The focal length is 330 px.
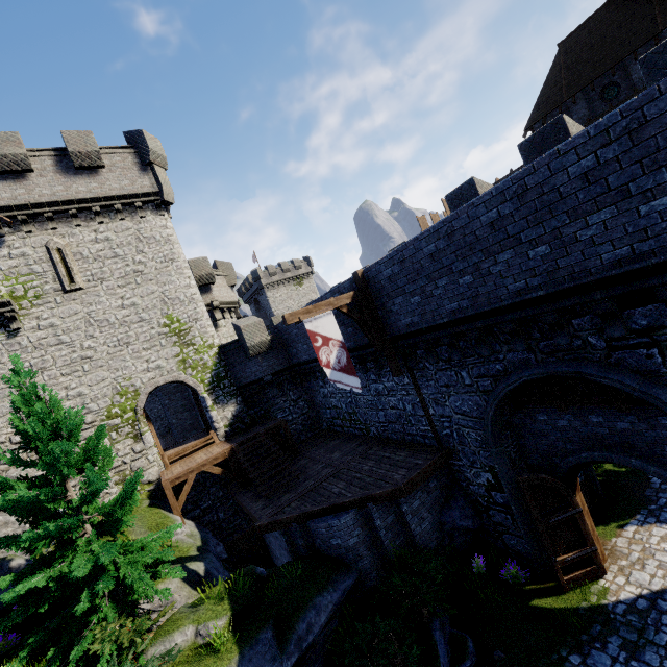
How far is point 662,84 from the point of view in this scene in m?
4.91

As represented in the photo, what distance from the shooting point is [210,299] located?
23719mm

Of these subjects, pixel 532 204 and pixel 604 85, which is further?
pixel 604 85

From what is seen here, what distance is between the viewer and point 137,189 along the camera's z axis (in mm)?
18312

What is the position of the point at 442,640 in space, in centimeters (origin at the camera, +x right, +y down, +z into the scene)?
(279, 787, 855)

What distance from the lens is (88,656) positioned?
8.02 meters

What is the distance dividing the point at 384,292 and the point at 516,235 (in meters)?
4.67

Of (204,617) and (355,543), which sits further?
(355,543)

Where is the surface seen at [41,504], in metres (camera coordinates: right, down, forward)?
(-7.23, 4.24, 8.25)

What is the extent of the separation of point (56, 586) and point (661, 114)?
15370mm

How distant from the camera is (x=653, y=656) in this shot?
293 inches

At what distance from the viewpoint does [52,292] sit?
1603 centimetres

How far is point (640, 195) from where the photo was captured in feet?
18.0

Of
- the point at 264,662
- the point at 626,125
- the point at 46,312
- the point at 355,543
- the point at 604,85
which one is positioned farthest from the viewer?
the point at 604,85

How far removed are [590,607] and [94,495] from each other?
13.6 m

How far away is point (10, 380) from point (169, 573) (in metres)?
6.78

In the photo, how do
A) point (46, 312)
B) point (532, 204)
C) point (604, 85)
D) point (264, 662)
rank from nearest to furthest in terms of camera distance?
1. point (532, 204)
2. point (264, 662)
3. point (46, 312)
4. point (604, 85)

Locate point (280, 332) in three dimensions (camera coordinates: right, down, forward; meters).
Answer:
(-3.08, -0.03, 19.52)

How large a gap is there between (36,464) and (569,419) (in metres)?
14.2

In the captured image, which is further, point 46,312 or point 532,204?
point 46,312

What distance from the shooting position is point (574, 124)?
954 cm

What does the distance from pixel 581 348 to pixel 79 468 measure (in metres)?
13.5

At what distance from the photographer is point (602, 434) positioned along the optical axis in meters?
8.52
